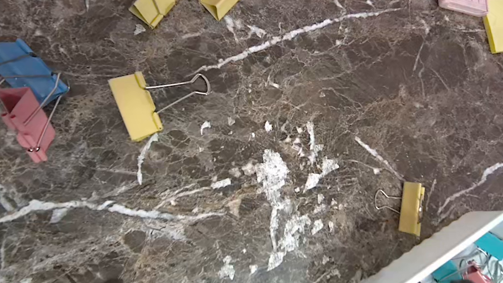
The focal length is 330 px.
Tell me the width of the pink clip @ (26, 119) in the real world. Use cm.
Maybe 2.6 centimetres.
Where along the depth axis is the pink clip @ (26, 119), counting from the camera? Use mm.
About 228 millimetres.
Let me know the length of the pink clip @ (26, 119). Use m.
0.053 metres or so.
